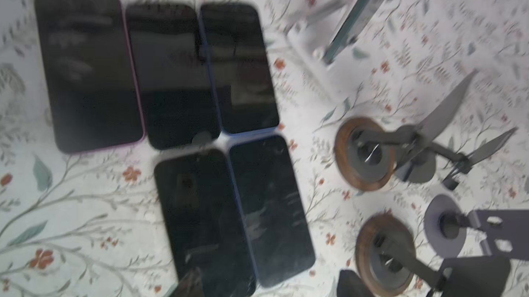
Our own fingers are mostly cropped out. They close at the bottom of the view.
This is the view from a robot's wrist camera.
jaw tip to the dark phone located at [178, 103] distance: 21 cm.
